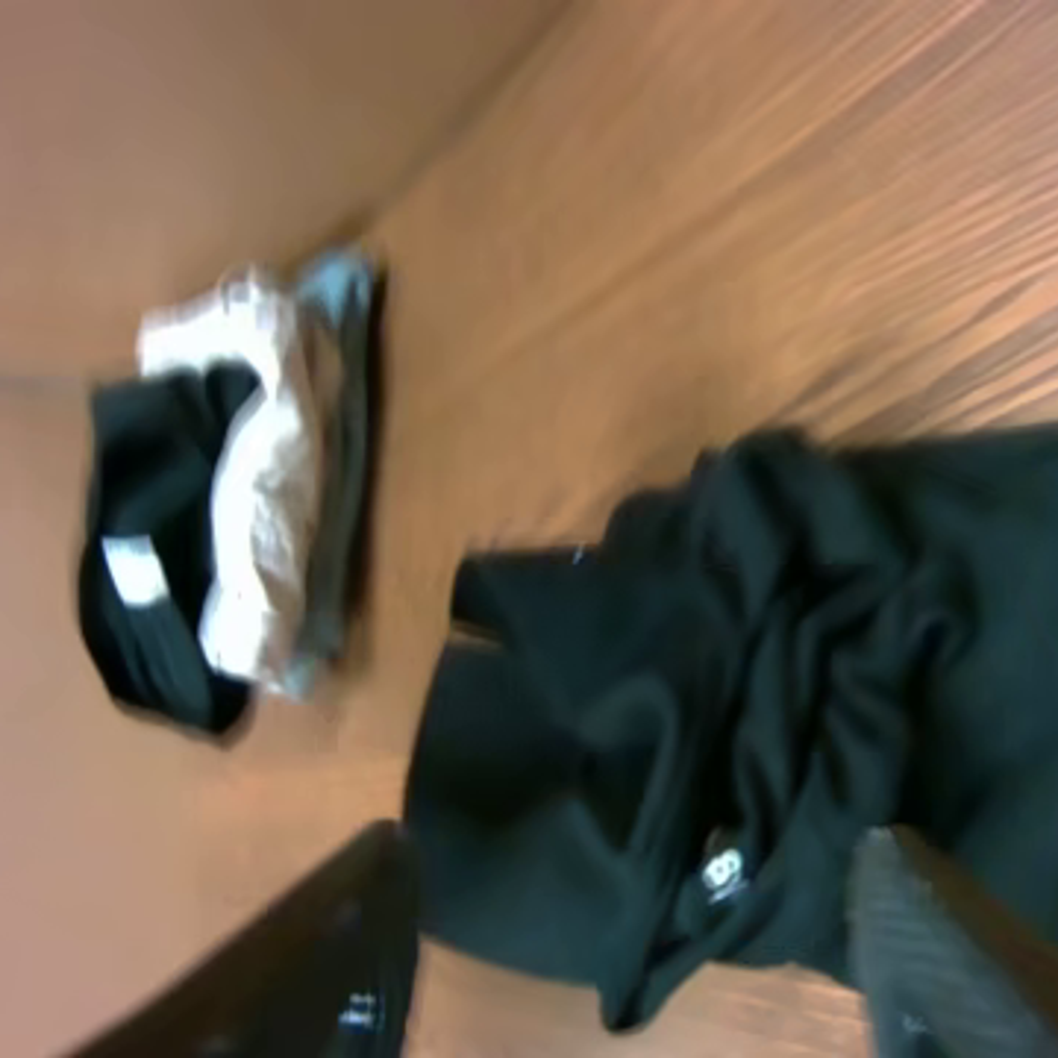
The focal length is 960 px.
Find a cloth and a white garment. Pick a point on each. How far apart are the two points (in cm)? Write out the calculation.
Cloth: pixel (783, 674), depth ≈ 27.4 cm
White garment: pixel (242, 324), depth ≈ 59.3 cm
Gap in the image plane ≈ 33.3 cm
Depth gap = 59.3 - 27.4 = 31.9 cm
Total distance = √(gap in the image plane² + depth gap²) = √(33.3² + 31.9²) = 46.1 cm
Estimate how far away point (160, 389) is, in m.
0.583
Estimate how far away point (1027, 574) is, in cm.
28.1
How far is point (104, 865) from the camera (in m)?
0.893
